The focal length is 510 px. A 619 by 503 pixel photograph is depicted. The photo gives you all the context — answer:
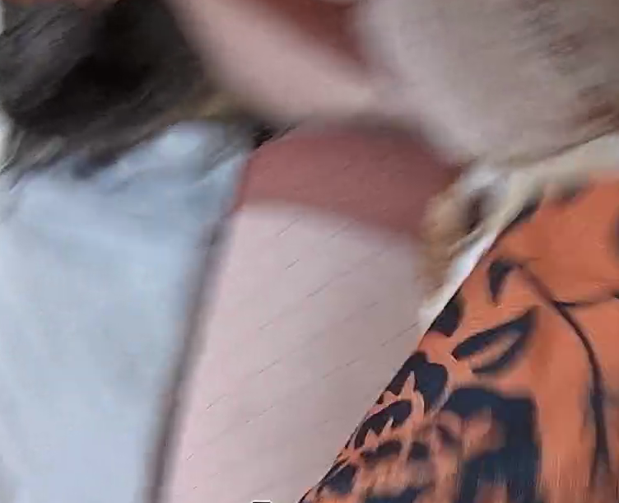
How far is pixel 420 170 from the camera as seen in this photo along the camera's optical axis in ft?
1.491

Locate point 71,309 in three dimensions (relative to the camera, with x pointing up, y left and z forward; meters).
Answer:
(-0.058, 0.289, 0.566)

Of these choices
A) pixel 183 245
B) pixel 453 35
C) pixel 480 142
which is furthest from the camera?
pixel 183 245

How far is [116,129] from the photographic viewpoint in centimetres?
59.8

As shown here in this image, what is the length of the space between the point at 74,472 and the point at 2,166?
0.446 metres

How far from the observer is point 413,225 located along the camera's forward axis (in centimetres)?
44.5

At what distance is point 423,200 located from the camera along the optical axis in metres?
0.448

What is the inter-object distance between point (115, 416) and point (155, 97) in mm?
393

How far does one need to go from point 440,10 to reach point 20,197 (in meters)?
0.553

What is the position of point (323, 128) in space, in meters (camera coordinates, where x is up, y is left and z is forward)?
(0.129, -0.015, 0.512)

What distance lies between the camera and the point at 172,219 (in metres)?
0.570

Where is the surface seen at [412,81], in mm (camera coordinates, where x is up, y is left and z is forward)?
(137, -79, 378)

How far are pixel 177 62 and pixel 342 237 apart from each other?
30.0 cm

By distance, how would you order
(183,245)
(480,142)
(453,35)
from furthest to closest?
(183,245), (480,142), (453,35)

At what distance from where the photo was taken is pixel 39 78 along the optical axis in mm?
525

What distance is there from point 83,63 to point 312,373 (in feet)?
1.487

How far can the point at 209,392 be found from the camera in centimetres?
50.1

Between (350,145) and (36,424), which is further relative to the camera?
(36,424)

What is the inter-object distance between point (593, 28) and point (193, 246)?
45.8 centimetres

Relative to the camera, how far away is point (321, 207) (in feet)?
1.534

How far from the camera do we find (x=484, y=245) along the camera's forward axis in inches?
14.18

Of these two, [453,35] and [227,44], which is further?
[227,44]

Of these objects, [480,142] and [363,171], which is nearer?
[480,142]
